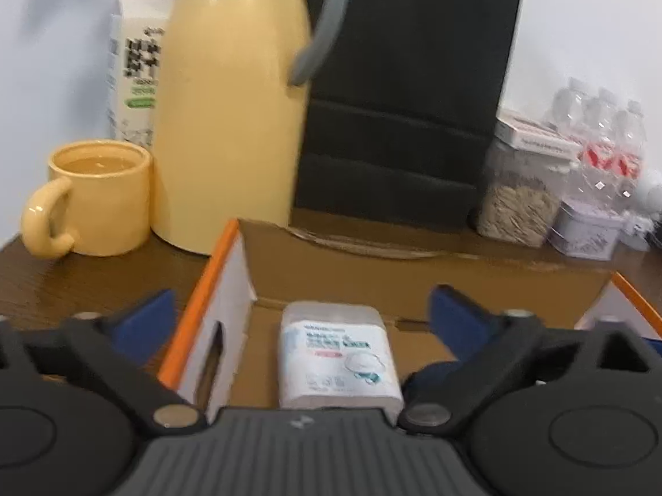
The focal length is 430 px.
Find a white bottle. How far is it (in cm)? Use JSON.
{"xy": [334, 350], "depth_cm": 22.6}
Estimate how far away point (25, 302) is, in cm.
26.6
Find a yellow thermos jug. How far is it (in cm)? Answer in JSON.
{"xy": [241, 56], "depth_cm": 32.2}
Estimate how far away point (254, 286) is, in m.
0.315
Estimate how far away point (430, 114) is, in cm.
47.2
